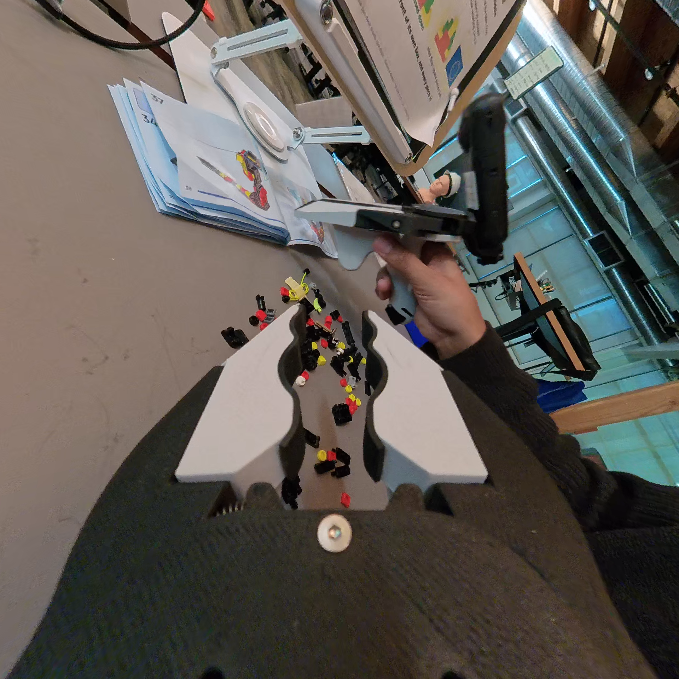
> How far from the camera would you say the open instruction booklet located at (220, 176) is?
23.2cm.
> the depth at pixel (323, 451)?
22.3cm.
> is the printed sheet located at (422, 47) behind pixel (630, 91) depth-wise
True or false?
False.
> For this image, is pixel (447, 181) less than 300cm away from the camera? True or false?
True.
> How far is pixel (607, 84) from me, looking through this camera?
379.2cm.
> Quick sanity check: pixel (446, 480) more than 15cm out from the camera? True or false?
False.
